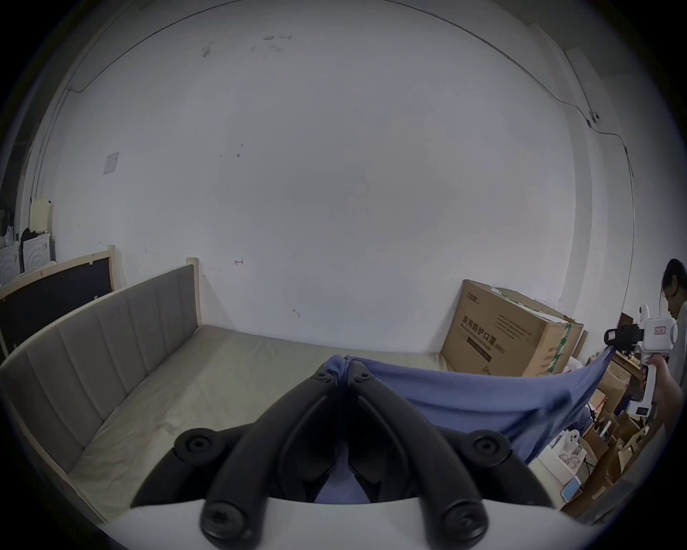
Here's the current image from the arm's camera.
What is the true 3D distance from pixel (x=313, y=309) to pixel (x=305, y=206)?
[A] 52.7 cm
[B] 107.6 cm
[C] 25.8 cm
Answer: [A] 52.7 cm
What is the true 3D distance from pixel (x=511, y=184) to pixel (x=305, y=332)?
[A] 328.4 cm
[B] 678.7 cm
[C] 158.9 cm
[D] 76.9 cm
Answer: [C] 158.9 cm
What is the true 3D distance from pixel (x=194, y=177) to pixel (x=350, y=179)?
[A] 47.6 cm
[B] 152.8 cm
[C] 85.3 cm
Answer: [C] 85.3 cm
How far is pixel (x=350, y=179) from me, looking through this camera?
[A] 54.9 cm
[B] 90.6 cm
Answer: [B] 90.6 cm
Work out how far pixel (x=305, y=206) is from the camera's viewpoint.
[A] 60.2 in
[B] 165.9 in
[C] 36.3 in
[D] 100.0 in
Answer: [C] 36.3 in
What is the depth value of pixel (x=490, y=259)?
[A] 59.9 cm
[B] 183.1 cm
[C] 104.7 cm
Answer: [C] 104.7 cm
